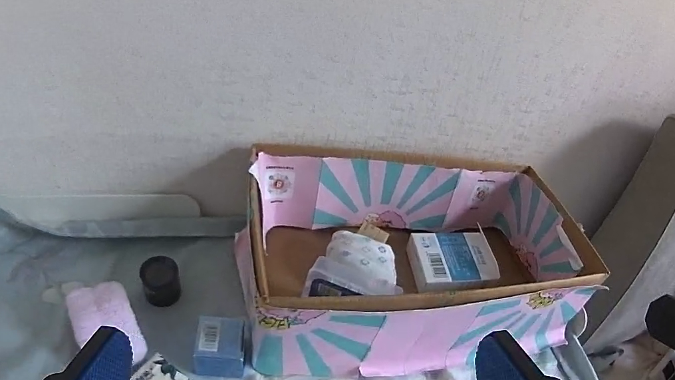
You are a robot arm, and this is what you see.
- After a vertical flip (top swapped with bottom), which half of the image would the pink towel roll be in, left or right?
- left
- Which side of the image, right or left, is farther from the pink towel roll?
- right
